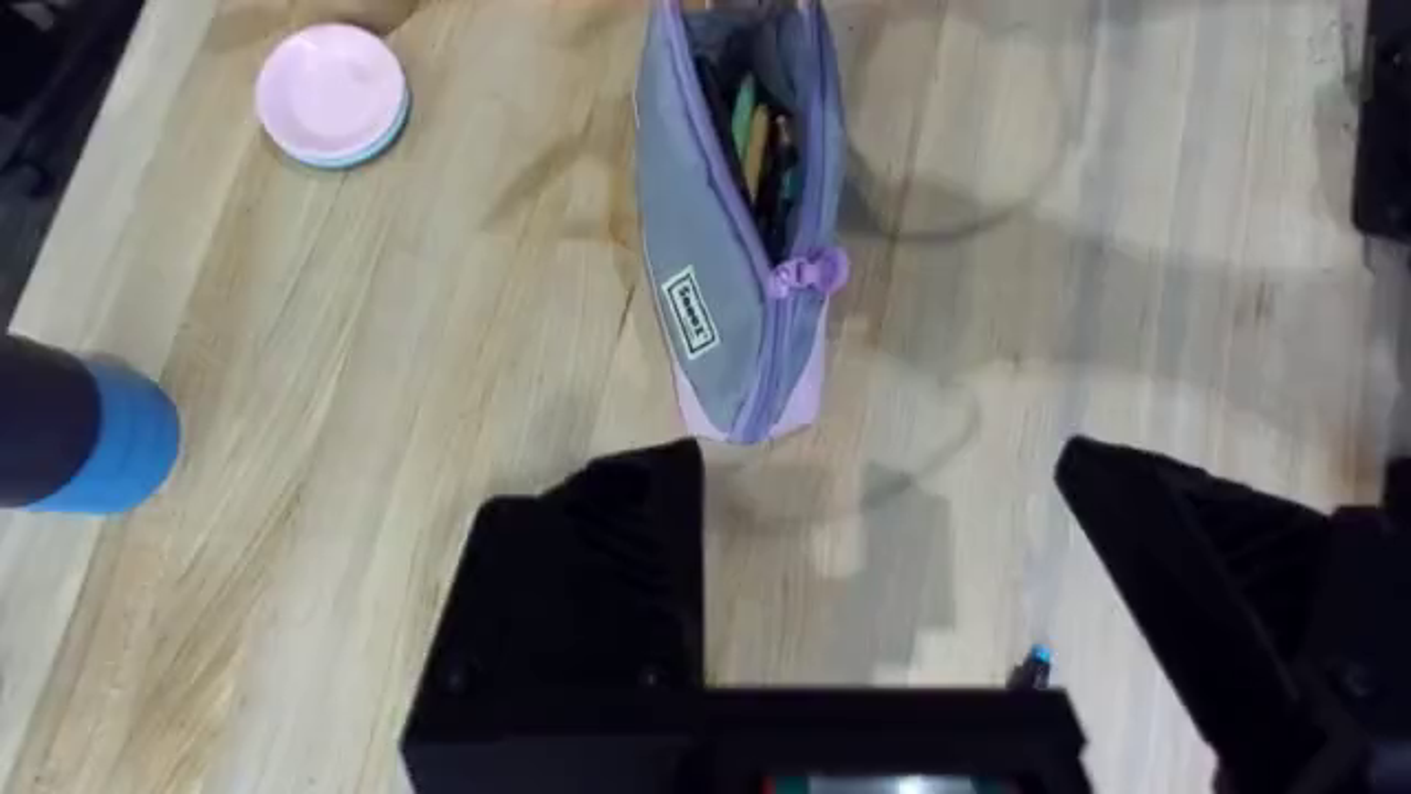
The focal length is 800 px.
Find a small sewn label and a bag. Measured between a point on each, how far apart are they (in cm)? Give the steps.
Small sewn label: pixel (684, 290), depth ≈ 36.4 cm
Bag: pixel (741, 298), depth ≈ 34.3 cm
Difference across the image ≈ 2.6 cm
Depth difference = 36.4 - 34.3 = 2.1 cm
Straight-line distance = √(difference across the image² + depth difference²) = √(2.6² + 2.1²) = 3.3 cm
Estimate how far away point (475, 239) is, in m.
0.439
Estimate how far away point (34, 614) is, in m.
0.399
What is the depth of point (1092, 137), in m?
0.456
